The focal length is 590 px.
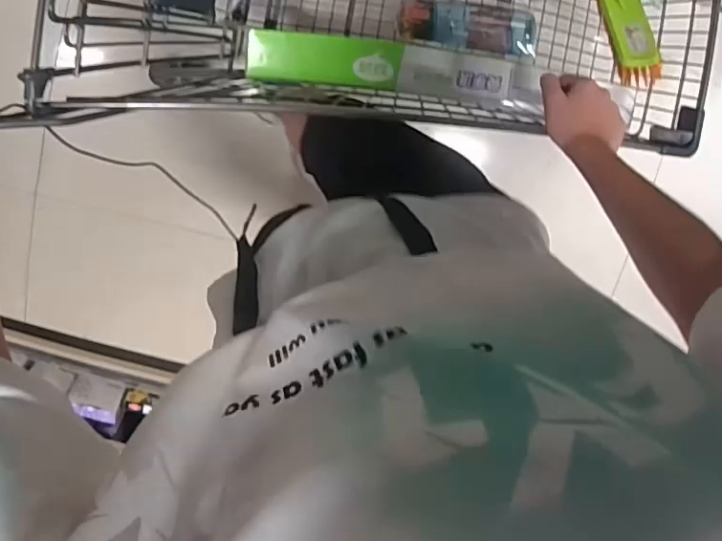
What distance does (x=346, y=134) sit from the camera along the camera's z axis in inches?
31.03

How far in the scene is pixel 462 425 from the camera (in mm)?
254

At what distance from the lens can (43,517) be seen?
0.819 feet

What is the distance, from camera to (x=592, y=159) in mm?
548

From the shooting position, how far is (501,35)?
83.7cm

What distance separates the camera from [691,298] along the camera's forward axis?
38.9 centimetres

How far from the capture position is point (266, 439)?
0.308 m

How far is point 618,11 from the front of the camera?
73.6 centimetres
